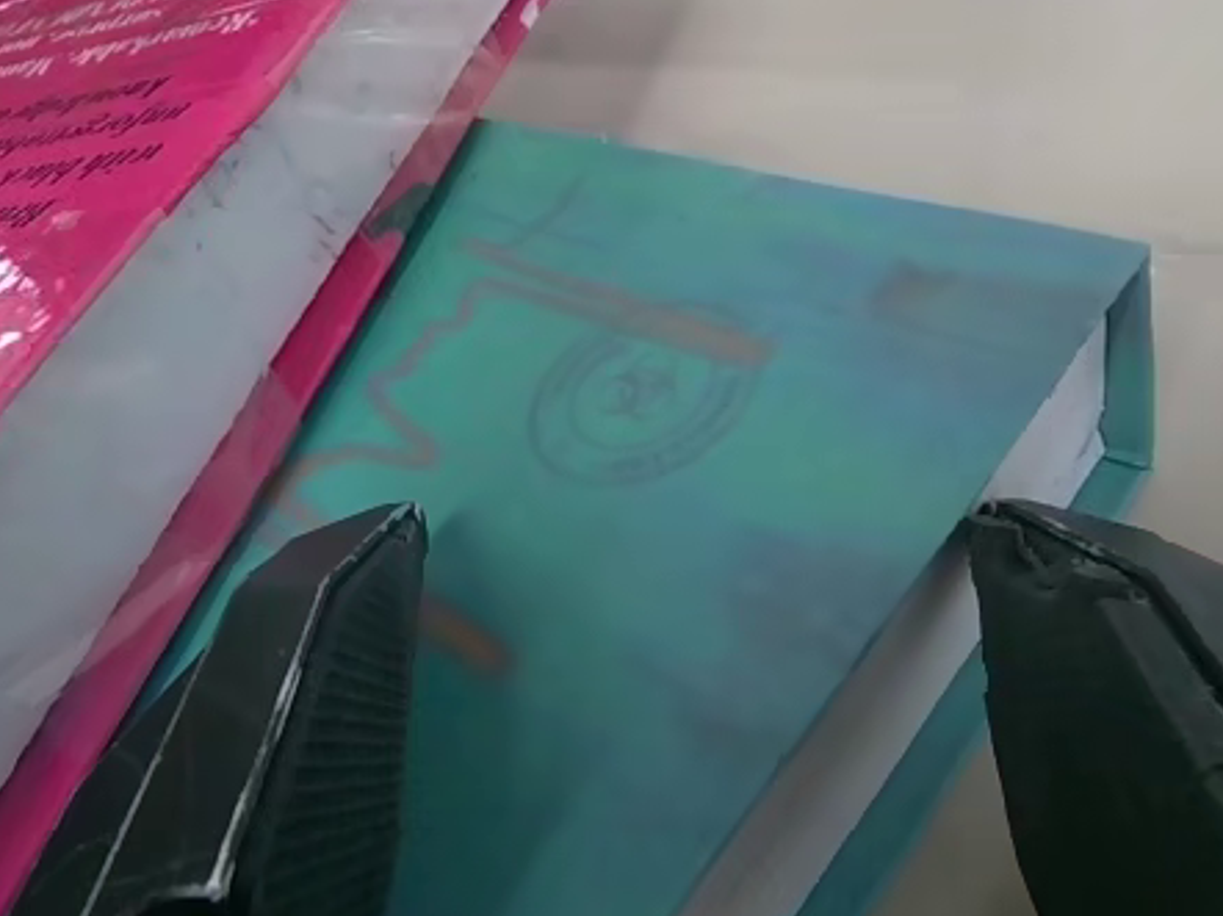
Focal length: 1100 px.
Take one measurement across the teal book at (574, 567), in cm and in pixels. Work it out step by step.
Actual span ≈ 8.0 cm
Opposite edges: (314, 415), (945, 784)
Span in pixels = √((945 - 314)² + (784 - 415)²) = 731 px
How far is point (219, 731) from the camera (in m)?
0.064
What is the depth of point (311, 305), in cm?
13.3
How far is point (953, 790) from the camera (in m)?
0.100
